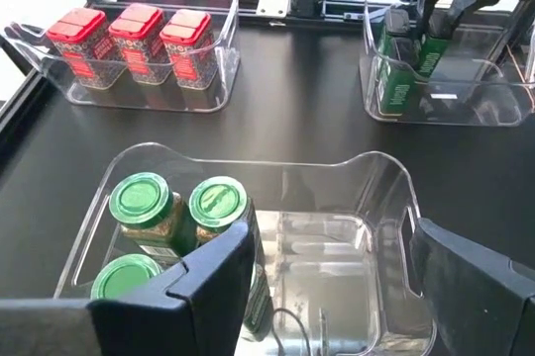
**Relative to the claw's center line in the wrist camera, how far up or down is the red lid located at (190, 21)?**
Nudge it 110 mm up.

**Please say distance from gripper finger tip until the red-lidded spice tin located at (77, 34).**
I'd put it at 449 mm.

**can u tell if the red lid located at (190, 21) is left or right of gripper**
Pretty sure it's left.

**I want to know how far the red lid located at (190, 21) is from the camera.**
It's about 416 mm away.

